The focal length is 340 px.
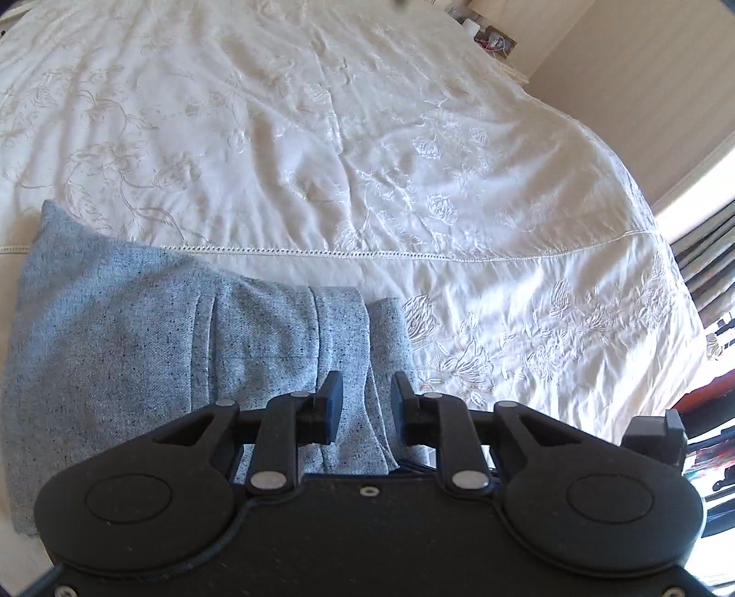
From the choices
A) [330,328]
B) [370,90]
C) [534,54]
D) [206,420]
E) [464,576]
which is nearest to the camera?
[464,576]

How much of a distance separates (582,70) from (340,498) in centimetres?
244.8

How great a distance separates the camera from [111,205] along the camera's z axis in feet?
0.801

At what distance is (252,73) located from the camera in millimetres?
417

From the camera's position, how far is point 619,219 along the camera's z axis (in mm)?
516

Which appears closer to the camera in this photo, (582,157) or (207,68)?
(207,68)

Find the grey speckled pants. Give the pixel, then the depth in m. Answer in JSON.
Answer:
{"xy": [137, 331], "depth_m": 0.178}

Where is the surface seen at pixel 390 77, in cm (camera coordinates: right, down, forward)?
(3.9, -45.3, 58.9)

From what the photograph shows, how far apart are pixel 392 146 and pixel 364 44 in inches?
17.00

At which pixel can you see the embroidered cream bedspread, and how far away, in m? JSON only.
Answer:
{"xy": [413, 160], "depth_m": 0.468}

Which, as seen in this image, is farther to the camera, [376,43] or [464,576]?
[376,43]

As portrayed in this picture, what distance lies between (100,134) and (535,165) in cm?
73.0

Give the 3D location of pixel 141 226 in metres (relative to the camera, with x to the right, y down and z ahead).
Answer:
(-0.207, -0.067, 0.252)

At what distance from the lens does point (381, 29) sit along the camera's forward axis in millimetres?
773

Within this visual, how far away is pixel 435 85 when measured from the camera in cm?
66.1

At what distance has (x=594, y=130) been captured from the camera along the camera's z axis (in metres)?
1.466

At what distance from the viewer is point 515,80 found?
155.4cm

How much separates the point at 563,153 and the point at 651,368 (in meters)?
0.477

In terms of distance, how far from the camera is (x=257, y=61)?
1.441 ft
